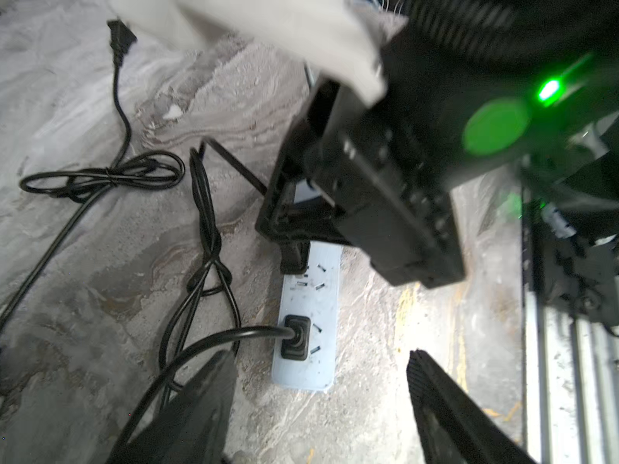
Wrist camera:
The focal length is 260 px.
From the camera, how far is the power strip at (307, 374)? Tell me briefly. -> Measured from the camera, the power strip at (307, 374) is 0.185 meters away.
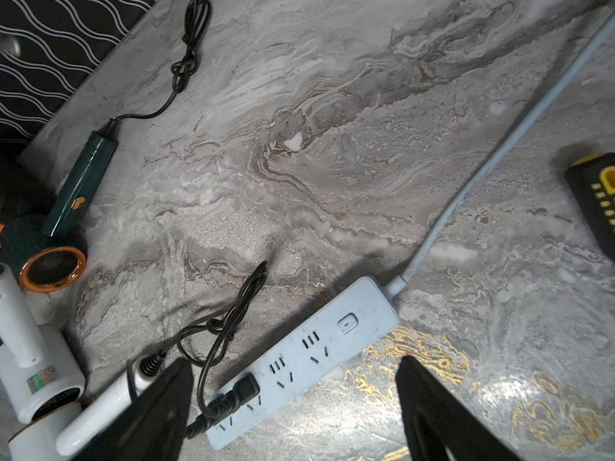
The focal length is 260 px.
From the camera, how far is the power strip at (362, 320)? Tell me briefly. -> Measured from the camera, the power strip at (362, 320) is 0.216 meters away.
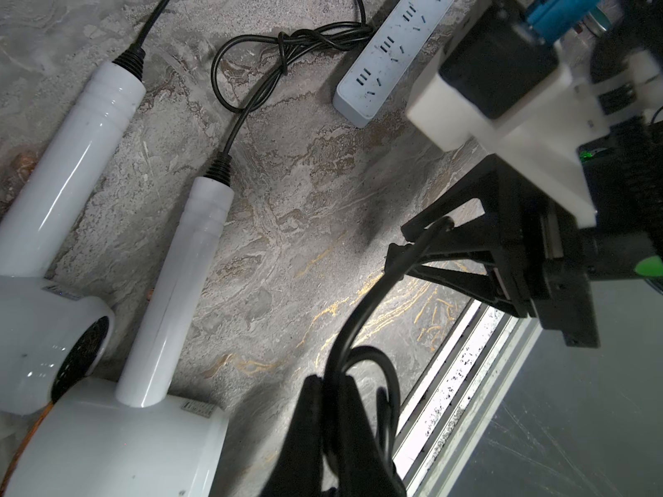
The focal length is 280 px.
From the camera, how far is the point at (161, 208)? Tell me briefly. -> Measured from the camera, the point at (161, 208) is 0.246 meters away.
